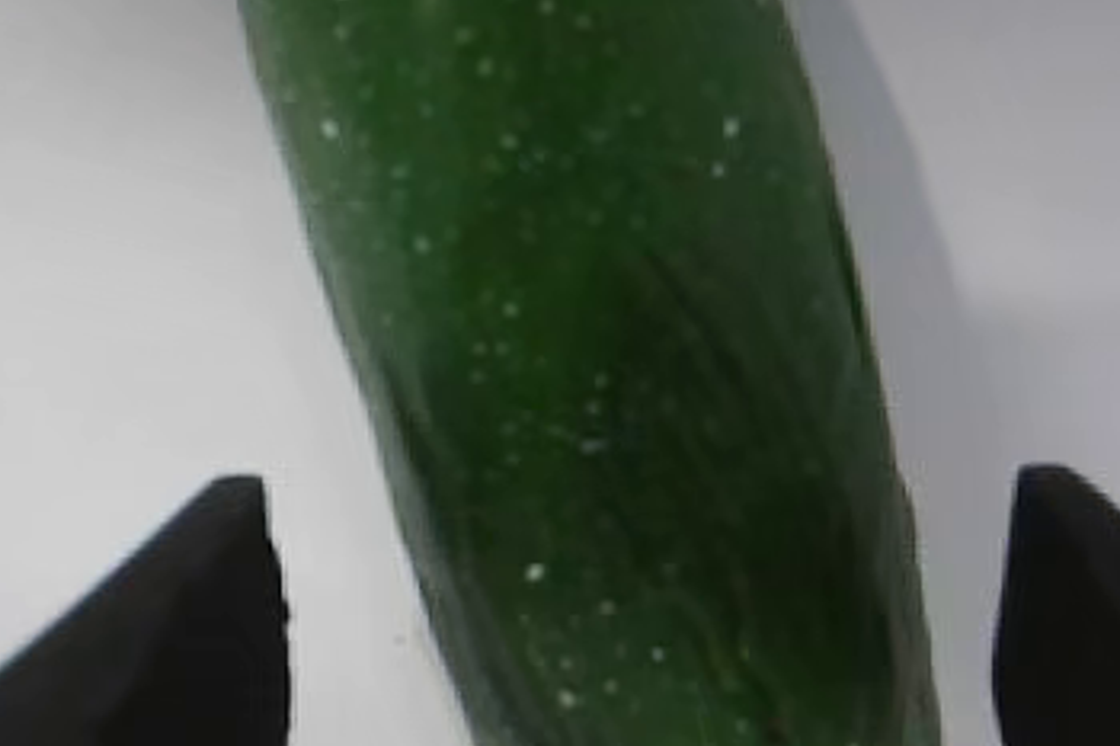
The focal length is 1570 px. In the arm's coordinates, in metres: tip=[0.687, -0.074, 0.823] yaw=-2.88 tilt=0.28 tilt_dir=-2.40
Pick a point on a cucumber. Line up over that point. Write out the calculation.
Cucumber: at (587, 373)
Spot straight below the gripper: (638, 578)
Offset right in the image ~ -0.004 m
Offset up in the image ~ 0.019 m
Image right, in the arm's axes = (cos(yaw), sin(yaw)) = (cos(-2.88), sin(-2.88)) = (-0.966, -0.259)
Image up, in the arm's axes = (-sin(yaw), cos(yaw)) = (0.259, -0.966)
Move = offset right * image right + offset up * image up = -0.004 * (-0.966, -0.259) + 0.019 * (0.259, -0.966) = (0.009, -0.017) m
Goal = tip + move = (0.687, -0.074) + (0.009, -0.017) = (0.696, -0.091) m
Distance to move = sqrt(0.009**2 + (-0.017)**2) = 0.019 m
Lined up before the move (within 0.02 m)? 0.019 < 0.02, so yes
